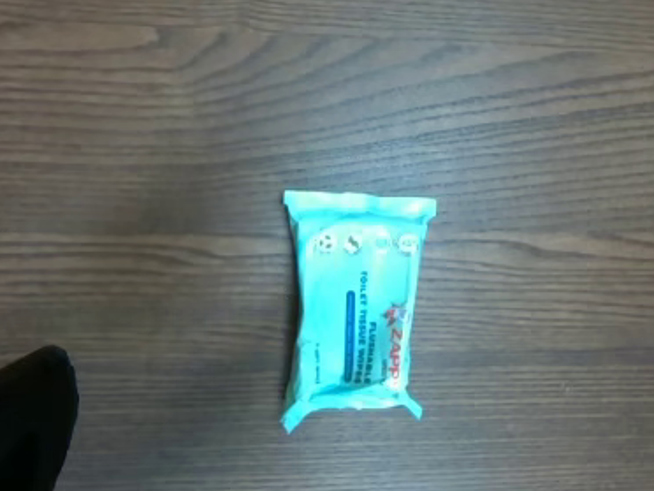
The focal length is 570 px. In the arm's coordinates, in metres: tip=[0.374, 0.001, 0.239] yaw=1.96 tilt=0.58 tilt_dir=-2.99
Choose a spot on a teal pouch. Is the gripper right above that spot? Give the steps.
Teal pouch: pixel (356, 231)
Spot straight below the gripper: (301, 282)
Gap right in the picture: about 0.030 m
Gap up in the picture: about 0.029 m
Picture right, in the arm's axes = (cos(yaw), sin(yaw)) = (cos(1.96), sin(1.96)) = (-0.379, 0.925)
Picture up, in the arm's axes = (-sin(yaw), cos(yaw)) = (-0.925, -0.379)
Move = gap right * picture right + gap up * picture up = 0.030 * (-0.379, 0.925) + 0.029 * (-0.925, -0.379) = (-0.038, 0.017) m
Target = tip + move = (0.374, 0.001) + (-0.038, 0.017) = (0.336, 0.018) m
Distance to move = sqrt((-0.038)^2 + 0.017^2) = 0.042 m
Lined up (within 0.02 m)? 0.042 >= 0.02, so no
